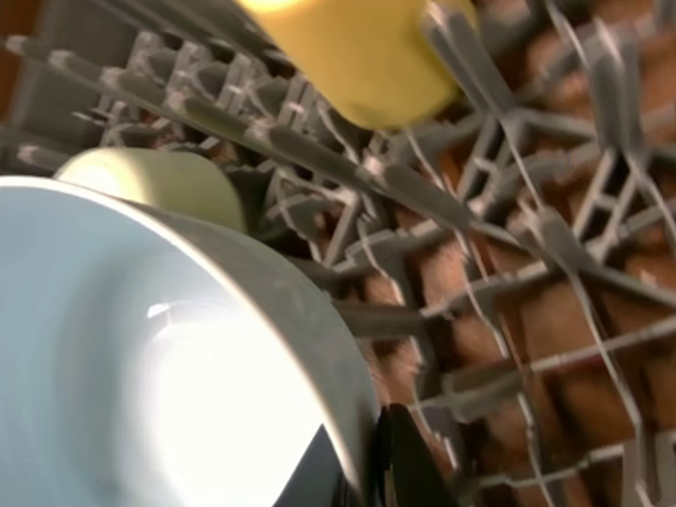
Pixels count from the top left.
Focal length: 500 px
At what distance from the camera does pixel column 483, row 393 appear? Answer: Approx. 8 in
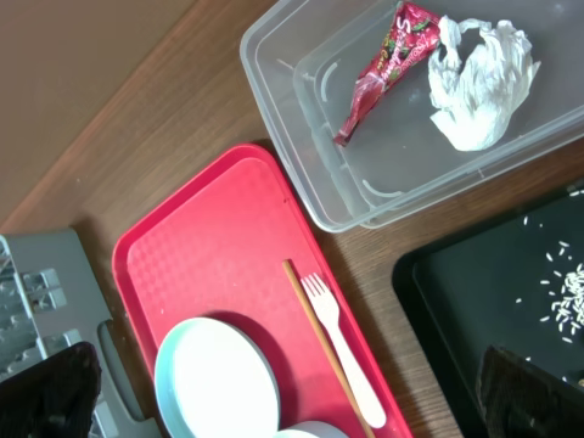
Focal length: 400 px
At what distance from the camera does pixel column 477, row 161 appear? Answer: Approx. 12 in
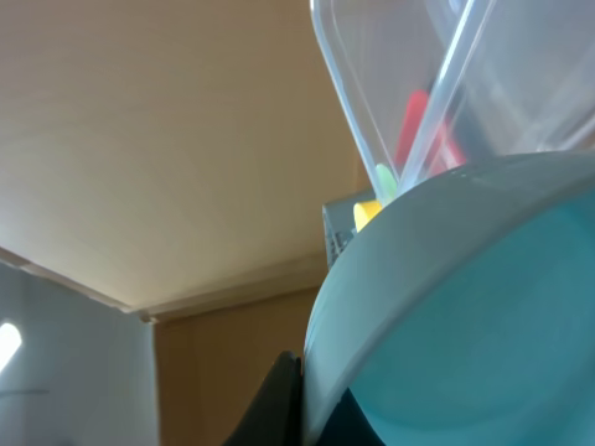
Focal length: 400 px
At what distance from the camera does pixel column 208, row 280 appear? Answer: Approx. 48 in
